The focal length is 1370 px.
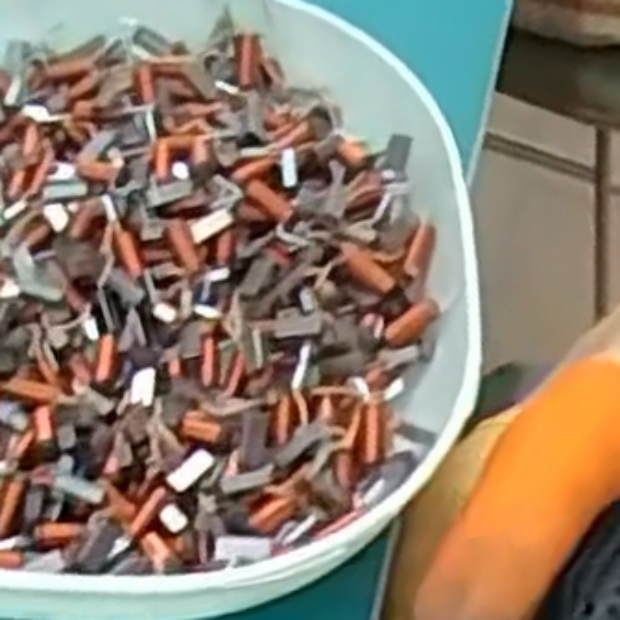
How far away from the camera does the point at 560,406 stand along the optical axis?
0.708ft

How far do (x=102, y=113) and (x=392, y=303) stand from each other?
0.06 meters

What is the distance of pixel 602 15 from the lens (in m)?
0.82

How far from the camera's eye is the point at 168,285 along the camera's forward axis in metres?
0.23

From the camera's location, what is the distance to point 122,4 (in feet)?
0.85

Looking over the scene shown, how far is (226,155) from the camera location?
0.777 feet

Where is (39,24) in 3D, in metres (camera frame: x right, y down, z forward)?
(-0.052, -0.055, 0.260)

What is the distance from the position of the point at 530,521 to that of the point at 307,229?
0.208 ft

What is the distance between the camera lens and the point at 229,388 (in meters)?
0.22

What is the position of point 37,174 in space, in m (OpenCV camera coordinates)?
(-0.048, -0.024, 0.240)

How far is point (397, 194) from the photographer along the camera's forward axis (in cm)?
23.6

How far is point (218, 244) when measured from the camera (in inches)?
8.92

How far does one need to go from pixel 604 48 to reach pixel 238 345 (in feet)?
2.18

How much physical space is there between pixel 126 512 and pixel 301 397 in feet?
0.11

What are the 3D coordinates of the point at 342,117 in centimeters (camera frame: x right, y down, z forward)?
(0.6, -3.6, 25.6)

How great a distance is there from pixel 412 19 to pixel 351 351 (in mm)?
1389

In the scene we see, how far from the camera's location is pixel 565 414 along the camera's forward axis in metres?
0.21
